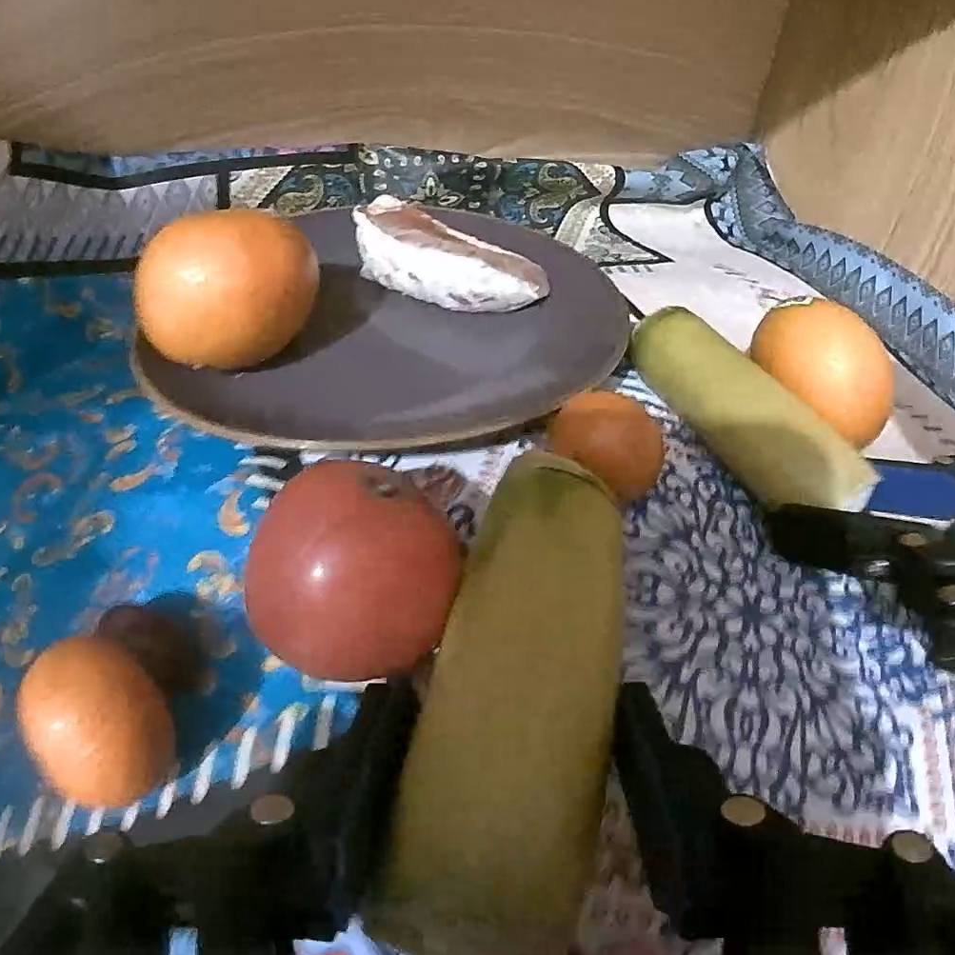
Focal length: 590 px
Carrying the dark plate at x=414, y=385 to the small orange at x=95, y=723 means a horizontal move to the left in the frame.
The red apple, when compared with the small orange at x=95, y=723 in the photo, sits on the right.
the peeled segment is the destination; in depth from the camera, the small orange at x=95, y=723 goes farther
